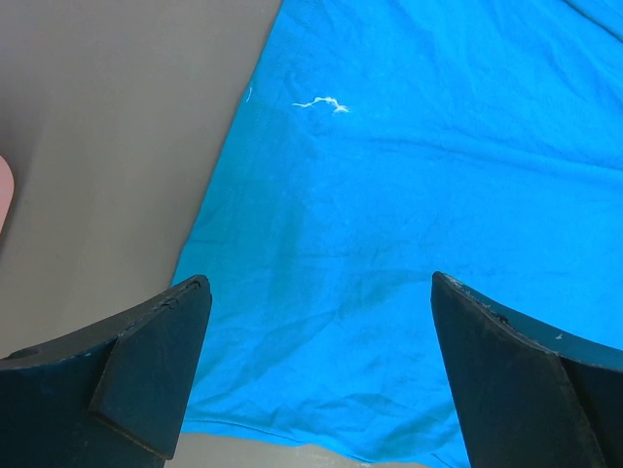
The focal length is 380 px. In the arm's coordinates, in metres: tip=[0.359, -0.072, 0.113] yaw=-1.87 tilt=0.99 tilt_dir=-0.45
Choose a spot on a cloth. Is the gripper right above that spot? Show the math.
Cloth: pixel (414, 138)
Going straight down, the gripper lands at: (287, 279)
Gap right in the picture ≈ 0.086 m
Gap up in the picture ≈ 0.095 m
Picture right, in the arm's axes = (cos(yaw), sin(yaw)) = (cos(-1.87), sin(-1.87)) = (-0.295, -0.956)
Picture up, in the arm's axes = (-sin(yaw), cos(yaw)) = (0.956, -0.295)
Move = gap right * picture right + gap up * picture up = 0.086 * (-0.295, -0.956) + 0.095 * (0.956, -0.295) = (0.065, -0.110) m
Target = tip + move = (0.359, -0.072) + (0.065, -0.110) = (0.424, -0.182) m
Length of the move = sqrt(0.065^2 + (-0.110)^2) = 0.128 m
Lined up (within 0.02 m)? 0.128 >= 0.02, so no
